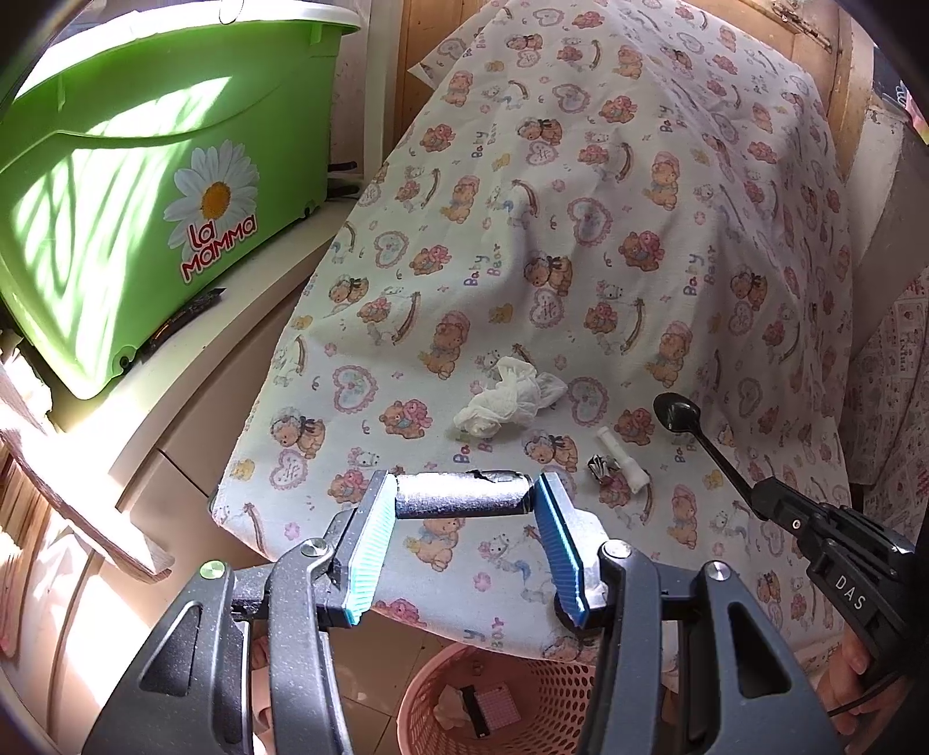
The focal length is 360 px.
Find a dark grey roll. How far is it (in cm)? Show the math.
Pixel: (462, 495)
Edges: (463, 473), (464, 518)
Span in the image = √((464 - 463)² + (518 - 473)²) = 45 px
Actual span ≈ 1.6 cm
Distance = focal length · actual span / span in the image = 360 · 1.6 / 45 = 12.8 cm
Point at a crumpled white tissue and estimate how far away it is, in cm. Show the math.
Pixel: (508, 398)
Edges: (483, 439), (537, 370)
Span in the image = √((537 - 483)² + (439 - 370)²) = 88 px
Actual span ≈ 5.9 cm
Distance = focal length · actual span / span in the image = 360 · 5.9 / 88 = 24.1 cm
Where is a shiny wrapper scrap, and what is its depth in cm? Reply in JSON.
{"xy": [600, 466], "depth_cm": 21.8}
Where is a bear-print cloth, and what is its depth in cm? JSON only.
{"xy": [581, 233], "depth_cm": 22.7}
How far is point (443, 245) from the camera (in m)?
0.268
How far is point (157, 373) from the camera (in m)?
0.211
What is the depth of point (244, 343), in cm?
28.8
